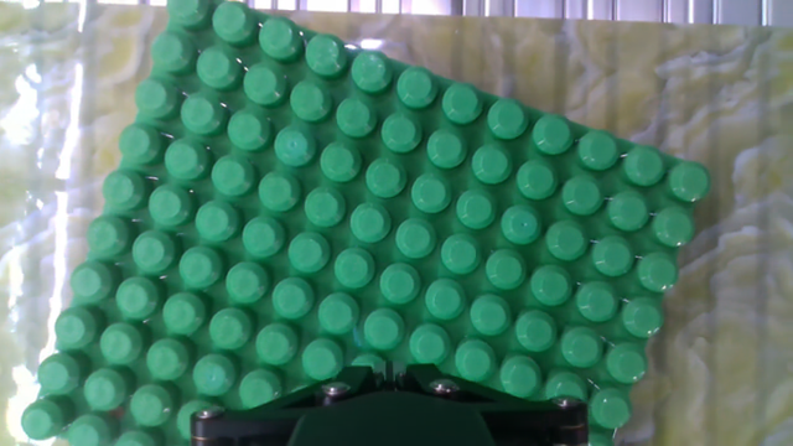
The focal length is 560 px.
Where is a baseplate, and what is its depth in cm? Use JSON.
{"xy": [371, 223], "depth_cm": 36.7}
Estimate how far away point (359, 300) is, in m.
0.37
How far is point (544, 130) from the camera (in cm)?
36.9
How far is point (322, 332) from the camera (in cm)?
37.2
